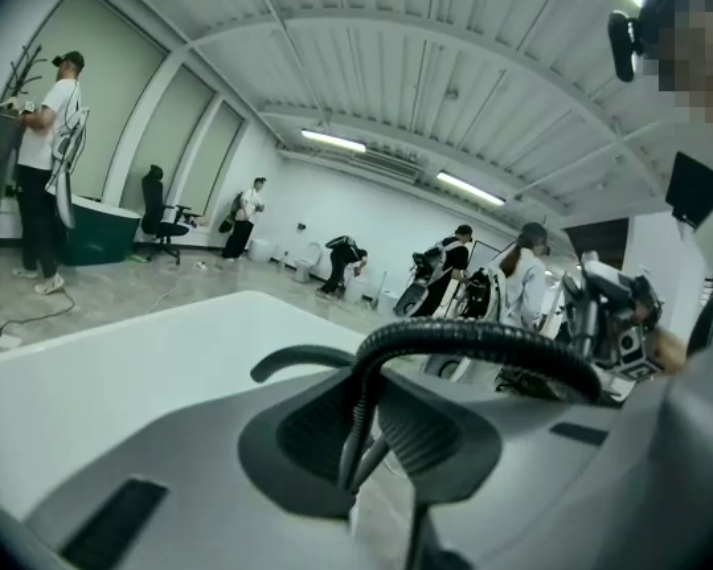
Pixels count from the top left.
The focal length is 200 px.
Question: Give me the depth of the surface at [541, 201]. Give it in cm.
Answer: about 207 centimetres

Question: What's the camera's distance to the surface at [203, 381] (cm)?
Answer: about 67 centimetres

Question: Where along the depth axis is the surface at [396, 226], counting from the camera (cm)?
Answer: about 379 centimetres

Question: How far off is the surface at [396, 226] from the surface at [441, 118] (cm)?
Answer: about 219 centimetres

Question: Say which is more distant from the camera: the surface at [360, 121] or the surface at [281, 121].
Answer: the surface at [281, 121]

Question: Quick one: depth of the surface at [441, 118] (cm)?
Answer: about 175 centimetres

